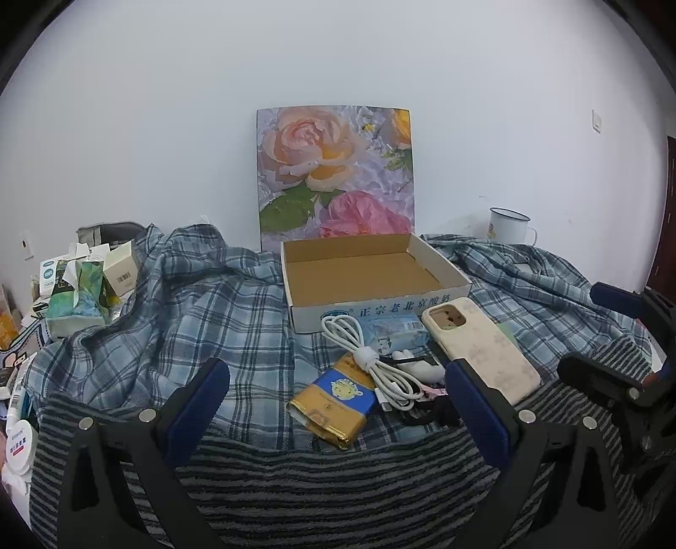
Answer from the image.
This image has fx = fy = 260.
The distance between the lens and the spot at column 293, row 312 is 270 mm.
The distance between the lens and the spot at column 180, row 218 is 462 mm.
The distance between the lens and the spot at column 545, row 232 is 654 mm.
The distance between the lens and the spot at column 231, row 134 is 408 mm.
The distance between the lens and the spot at column 421, row 213 is 562 mm.
The distance between the lens and the spot at column 549, row 245 is 678 mm.
In this image, the depth of the spot at column 388, row 145 is roughly 437 mm.
A straight line from the spot at column 545, row 232 to the spot at column 293, row 312 would be 861 mm long.
